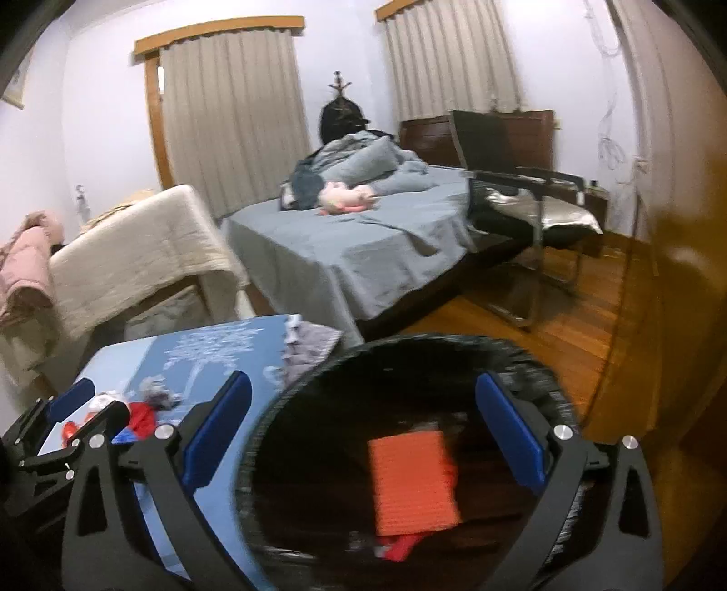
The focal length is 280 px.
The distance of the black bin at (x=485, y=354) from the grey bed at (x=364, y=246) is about 69.6 cm.
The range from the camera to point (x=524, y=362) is 26.2 cm.
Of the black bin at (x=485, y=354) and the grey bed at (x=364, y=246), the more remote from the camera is the grey bed.
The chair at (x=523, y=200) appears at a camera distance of 105.8 cm.
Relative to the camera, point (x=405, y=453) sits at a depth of 32.4 cm.
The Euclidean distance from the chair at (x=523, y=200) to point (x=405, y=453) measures 118.0 cm.
